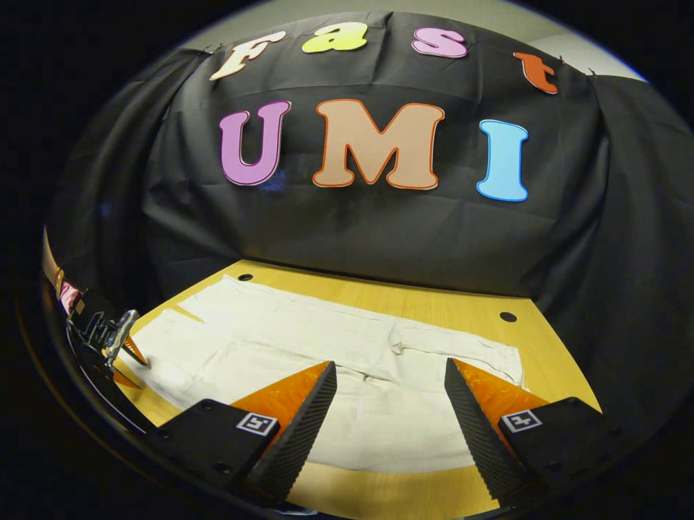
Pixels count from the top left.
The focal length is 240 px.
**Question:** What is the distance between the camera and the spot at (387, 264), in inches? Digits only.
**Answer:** 25.0

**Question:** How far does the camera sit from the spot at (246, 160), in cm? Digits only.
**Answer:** 57.6

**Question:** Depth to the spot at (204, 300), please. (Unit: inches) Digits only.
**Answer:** 20.6

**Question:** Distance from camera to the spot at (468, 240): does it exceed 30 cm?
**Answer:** Yes

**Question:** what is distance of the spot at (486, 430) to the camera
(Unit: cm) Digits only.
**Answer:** 5.5

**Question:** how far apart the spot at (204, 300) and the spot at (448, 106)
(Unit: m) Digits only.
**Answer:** 0.859

